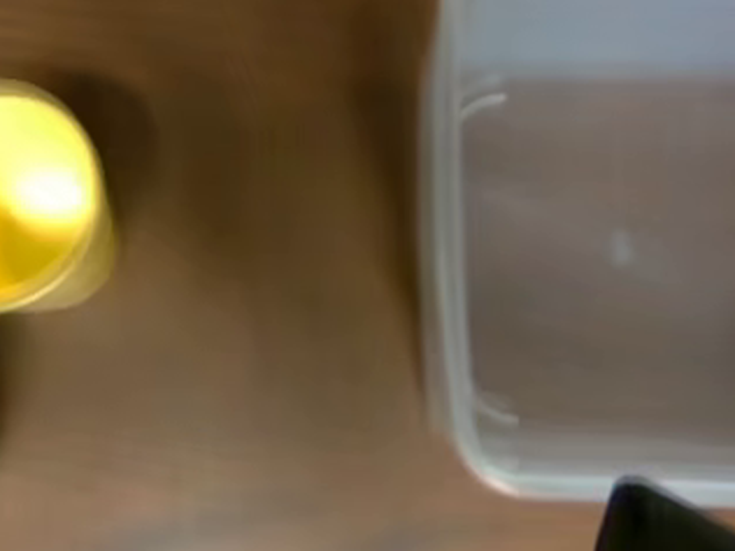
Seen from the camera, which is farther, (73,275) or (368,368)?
(368,368)

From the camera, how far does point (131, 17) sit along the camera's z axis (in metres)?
0.333

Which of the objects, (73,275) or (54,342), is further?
(54,342)

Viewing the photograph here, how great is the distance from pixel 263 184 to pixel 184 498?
0.139 metres

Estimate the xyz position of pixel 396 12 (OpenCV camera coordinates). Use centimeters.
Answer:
(1.2, -12.0, 35.0)

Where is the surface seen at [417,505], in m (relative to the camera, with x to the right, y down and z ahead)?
(0.019, 0.095, 0.325)

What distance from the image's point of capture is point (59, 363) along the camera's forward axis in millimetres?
311

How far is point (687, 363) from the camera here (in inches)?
13.66

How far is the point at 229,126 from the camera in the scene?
1.094 feet

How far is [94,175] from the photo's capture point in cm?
24.4

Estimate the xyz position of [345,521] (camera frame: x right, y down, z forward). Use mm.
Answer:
(-10, 102, 320)

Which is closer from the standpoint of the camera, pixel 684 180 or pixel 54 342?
pixel 54 342

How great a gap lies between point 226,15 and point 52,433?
203mm

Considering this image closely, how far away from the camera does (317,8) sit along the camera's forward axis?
346 millimetres

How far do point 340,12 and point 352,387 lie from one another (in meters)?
0.169

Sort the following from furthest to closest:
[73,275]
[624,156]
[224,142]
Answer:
1. [624,156]
2. [224,142]
3. [73,275]

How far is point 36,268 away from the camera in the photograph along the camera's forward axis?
313 mm

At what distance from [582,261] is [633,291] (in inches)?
0.97

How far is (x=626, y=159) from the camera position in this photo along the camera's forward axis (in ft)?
1.162

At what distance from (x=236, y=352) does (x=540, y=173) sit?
0.506 ft

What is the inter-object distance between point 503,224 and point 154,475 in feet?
0.606

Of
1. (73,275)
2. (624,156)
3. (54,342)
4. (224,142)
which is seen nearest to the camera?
(73,275)

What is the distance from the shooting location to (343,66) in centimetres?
34.4
